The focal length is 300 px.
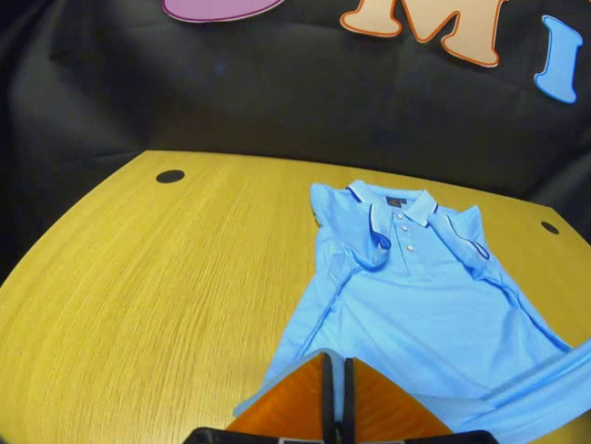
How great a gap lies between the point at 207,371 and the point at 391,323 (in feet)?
0.56

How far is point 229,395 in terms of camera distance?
18.3 centimetres

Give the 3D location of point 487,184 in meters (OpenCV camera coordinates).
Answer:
(0.454, -0.113, 0.584)

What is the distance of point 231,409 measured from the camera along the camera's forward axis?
6.76 inches

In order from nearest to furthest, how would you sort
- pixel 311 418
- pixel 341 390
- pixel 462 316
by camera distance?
pixel 311 418 < pixel 341 390 < pixel 462 316

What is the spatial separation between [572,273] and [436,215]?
0.29 metres

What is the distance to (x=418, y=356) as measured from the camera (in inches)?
8.42

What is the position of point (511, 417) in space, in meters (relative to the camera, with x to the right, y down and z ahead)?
(0.171, 0.183, 0.137)

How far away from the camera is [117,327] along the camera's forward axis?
0.724ft

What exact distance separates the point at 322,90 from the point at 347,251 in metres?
0.35

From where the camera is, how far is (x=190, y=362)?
204mm

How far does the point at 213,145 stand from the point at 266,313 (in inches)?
17.11

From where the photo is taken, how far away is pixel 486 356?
20.8 centimetres

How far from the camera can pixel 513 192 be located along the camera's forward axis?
0.59 m

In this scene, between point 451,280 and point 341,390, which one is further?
point 451,280

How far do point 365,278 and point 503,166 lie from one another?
52.8 cm

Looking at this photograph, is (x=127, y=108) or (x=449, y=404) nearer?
(x=449, y=404)

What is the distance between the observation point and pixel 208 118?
0.53 meters

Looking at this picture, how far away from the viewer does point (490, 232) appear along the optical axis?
419 millimetres

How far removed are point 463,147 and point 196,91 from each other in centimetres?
55.9

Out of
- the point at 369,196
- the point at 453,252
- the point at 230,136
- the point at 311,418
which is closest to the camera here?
the point at 311,418

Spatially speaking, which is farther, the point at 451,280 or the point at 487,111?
the point at 487,111

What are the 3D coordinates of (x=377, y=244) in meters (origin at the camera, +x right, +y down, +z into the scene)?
(0.095, 0.030, 0.327)
